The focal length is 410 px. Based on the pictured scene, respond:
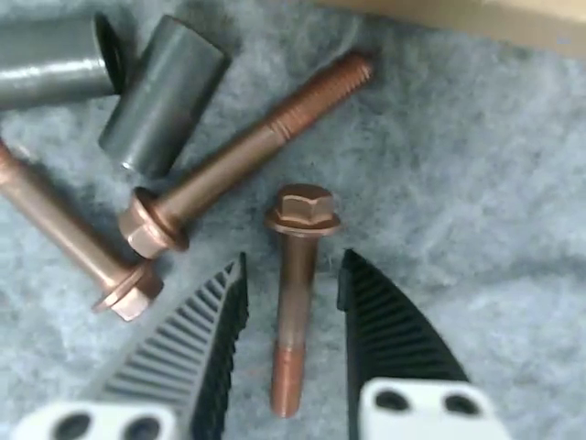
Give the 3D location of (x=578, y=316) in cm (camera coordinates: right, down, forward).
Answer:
(8.8, 2.8, 12.8)

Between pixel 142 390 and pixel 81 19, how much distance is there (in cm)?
8.4

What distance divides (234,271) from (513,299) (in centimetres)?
8.5

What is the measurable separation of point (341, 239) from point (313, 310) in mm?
25

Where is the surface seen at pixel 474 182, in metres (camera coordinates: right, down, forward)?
(0.052, -0.012, 0.119)

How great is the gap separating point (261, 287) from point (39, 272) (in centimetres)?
6.7

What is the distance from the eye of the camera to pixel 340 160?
11.7 cm

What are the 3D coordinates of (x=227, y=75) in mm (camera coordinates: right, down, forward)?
(-17, -40, 110)

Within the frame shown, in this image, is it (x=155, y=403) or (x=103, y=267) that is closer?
(x=155, y=403)

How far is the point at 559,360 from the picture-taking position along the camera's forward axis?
13.3cm

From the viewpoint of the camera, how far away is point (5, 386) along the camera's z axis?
13.5 centimetres

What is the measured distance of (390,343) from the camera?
0.090m

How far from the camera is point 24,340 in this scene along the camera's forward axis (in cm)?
13.1

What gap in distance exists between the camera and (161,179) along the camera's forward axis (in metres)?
0.118

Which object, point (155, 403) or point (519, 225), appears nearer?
point (155, 403)

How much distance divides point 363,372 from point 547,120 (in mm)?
86

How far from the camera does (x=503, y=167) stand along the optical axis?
0.387ft

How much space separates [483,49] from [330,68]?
4.1 cm

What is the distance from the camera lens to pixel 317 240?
0.393 ft

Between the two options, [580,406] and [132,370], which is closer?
[132,370]

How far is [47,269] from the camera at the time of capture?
0.125 meters
